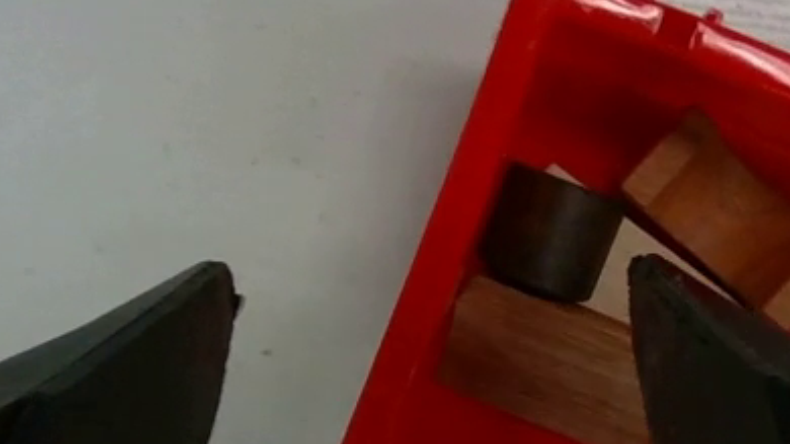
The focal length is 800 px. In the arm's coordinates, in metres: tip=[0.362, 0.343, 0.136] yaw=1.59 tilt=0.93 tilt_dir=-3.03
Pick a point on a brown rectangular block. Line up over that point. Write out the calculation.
Brown rectangular block: pixel (545, 370)
Going straight down, the gripper lands at: (452, 269)
Error right in the image ≈ 0.018 m
Error up in the image ≈ -0.028 m
Image right, in the arm's axes = (cos(yaw), sin(yaw)) = (cos(1.59), sin(1.59)) = (-0.019, 1.000)
Image up, in the arm's axes = (-sin(yaw), cos(yaw)) = (-1.000, -0.019)
Move = error right × image right + error up × image up = 0.018 × (-0.019, 1.000) + (-0.028) × (-1.000, -0.019) = (0.028, 0.019) m
Goal = tip + move = (0.362, 0.343) + (0.028, 0.019) = (0.390, 0.362) m
Distance to move = √(0.028² + 0.019²) = 0.034 m
Lined up before the move (within 0.02 m)? 0.034 ≥ 0.02, so no
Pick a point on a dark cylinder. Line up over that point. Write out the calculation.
Dark cylinder: pixel (547, 236)
Going straight down, the gripper lands at: (452, 269)
Error right in the image ≈ 0.020 m
Error up in the image ≈ 0.006 m
Image right, in the arm's axes = (cos(yaw), sin(yaw)) = (cos(1.59), sin(1.59)) = (-0.019, 1.000)
Image up, in the arm's axes = (-sin(yaw), cos(yaw)) = (-1.000, -0.019)
Move = error right × image right + error up × image up = 0.020 × (-0.019, 1.000) + 0.006 × (-1.000, -0.019) = (-0.006, 0.020) m
Goal = tip + move = (0.362, 0.343) + (-0.006, 0.020) = (0.356, 0.363) m
Distance to move = √((-0.006)² + 0.020²) = 0.021 m
Lined up before the move (within 0.02 m)? 0.021 ≥ 0.02, so no
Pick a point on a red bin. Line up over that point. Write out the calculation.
Red bin: pixel (414, 438)
Going straight down, the gripper lands at: (452, 269)
Error right in the image ≈ -0.012 m
Error up in the image ≈ -0.040 m
Image right, in the arm's axes = (cos(yaw), sin(yaw)) = (cos(1.59), sin(1.59)) = (-0.019, 1.000)
Image up, in the arm's axes = (-sin(yaw), cos(yaw)) = (-1.000, -0.019)
Move = error right × image right + error up × image up = -0.012 × (-0.019, 1.000) + (-0.040) × (-1.000, -0.019) = (0.040, -0.011) m
Goal = tip + move = (0.362, 0.343) + (0.040, -0.011) = (0.402, 0.332) m
Distance to move = √(0.040² + (-0.011)²) = 0.041 m
Lined up before the move (within 0.02 m)? 0.041 ≥ 0.02, so no
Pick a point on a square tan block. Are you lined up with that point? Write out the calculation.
Square tan block: pixel (728, 215)
Going straight down, the gripper lands at: (452, 269)
Error right in the image ≈ 0.068 m
Error up in the image ≈ 0.011 m
Image right, in the arm's axes = (cos(yaw), sin(yaw)) = (cos(1.59), sin(1.59)) = (-0.019, 1.000)
Image up, in the arm's axes = (-sin(yaw), cos(yaw)) = (-1.000, -0.019)
Move = error right × image right + error up × image up = 0.068 × (-0.019, 1.000) + 0.011 × (-1.000, -0.019) = (-0.012, 0.068) m
Goal = tip + move = (0.362, 0.343) + (-0.012, 0.068) = (0.350, 0.411) m
Distance to move = √((-0.012)² + 0.068²) = 0.069 m
Lined up (within 0.02 m)? 0.069 ≥ 0.02, so no
